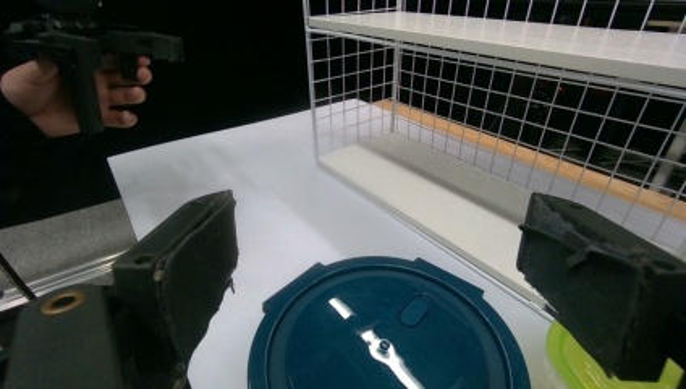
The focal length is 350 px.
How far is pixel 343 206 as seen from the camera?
43.2cm

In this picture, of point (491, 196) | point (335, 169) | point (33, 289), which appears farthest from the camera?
point (33, 289)

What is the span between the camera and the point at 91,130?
0.34 m

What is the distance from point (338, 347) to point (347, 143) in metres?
0.42

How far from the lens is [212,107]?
1277 millimetres

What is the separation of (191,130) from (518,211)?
1.18 metres

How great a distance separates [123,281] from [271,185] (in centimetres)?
41.6

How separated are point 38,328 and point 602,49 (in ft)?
1.02

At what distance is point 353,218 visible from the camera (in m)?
0.41

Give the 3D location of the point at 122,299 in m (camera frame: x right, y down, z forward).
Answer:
(-0.042, 0.020, 0.067)

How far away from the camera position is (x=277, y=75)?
4.526 ft

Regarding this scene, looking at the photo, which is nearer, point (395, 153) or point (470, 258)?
point (470, 258)

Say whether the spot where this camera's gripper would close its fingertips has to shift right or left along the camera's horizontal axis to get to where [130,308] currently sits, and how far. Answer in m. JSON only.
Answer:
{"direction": "left", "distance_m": 0.049}

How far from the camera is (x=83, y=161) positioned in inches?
47.80

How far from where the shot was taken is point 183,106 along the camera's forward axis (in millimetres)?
1215

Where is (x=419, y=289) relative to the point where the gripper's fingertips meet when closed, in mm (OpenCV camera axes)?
(41, 54, 113)

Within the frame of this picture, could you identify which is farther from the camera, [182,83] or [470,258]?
[182,83]

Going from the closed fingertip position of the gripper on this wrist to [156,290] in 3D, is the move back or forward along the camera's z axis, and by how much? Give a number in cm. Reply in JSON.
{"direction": "back", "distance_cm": 4.7}

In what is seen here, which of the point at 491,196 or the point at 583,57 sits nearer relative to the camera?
the point at 583,57

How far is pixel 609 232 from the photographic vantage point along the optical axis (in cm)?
6.2

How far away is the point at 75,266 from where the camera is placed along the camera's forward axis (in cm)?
123.3

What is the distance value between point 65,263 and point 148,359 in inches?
60.57

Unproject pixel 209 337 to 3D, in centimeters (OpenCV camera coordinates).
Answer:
(-10.5, 11.3, 27.6)

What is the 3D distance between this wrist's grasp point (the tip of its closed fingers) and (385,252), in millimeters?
258

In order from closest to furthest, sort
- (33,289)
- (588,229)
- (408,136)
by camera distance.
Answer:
(588,229)
(408,136)
(33,289)

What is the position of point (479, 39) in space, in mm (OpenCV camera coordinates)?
(103, -116, 263)

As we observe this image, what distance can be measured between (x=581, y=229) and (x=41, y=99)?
1.452ft
